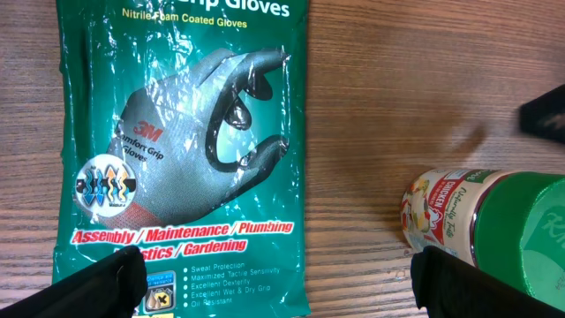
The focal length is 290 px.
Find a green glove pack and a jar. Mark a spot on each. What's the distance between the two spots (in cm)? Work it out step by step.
Green glove pack: at (183, 69), depth ~ 15.3 cm
Jar: at (483, 213), depth ~ 13.9 cm
Gap across the image ~ 16.9 cm
Depth gap = 15.3 - 13.9 = 1.4 cm
Straight-line distance = sqrt(gap across the image**2 + depth gap**2) = sqrt(16.9**2 + 1.4**2) = 17.0 cm
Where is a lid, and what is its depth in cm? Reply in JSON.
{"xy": [521, 215], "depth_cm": 12.4}
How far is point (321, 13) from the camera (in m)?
0.19
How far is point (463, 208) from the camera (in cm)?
15.0
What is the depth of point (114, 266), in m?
0.08
